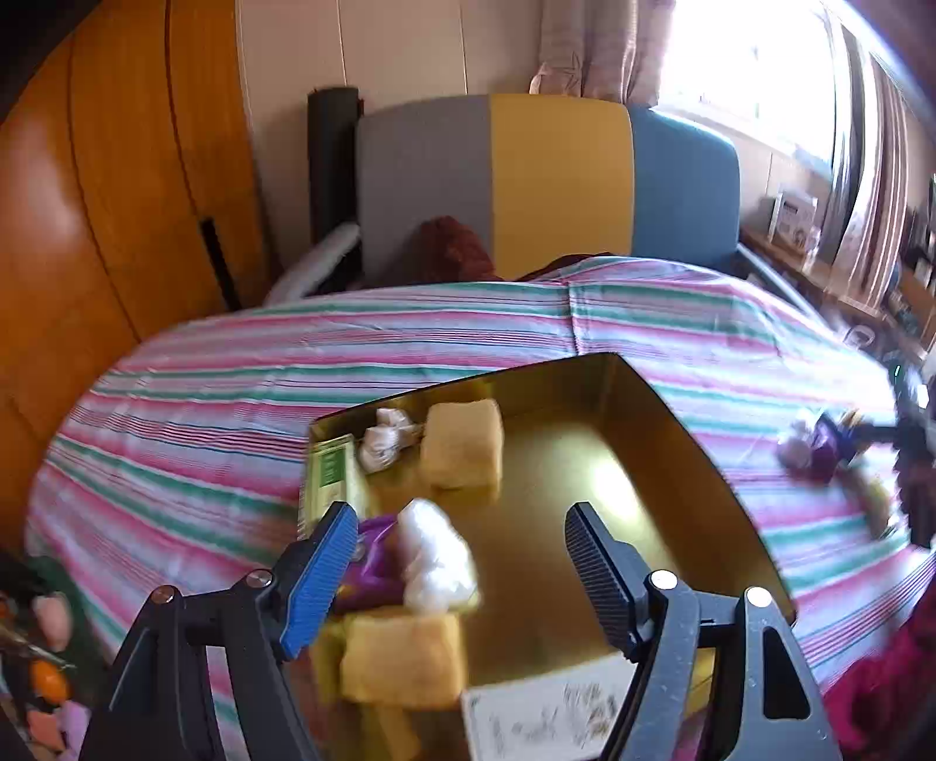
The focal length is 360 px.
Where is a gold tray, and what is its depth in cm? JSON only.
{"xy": [586, 429], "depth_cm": 31.1}
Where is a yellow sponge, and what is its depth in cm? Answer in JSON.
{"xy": [463, 439], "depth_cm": 25.5}
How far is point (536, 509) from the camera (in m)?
0.260
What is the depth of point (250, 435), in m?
0.334
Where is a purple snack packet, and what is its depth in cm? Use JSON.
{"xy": [372, 582], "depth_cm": 19.8}
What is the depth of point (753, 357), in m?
0.381
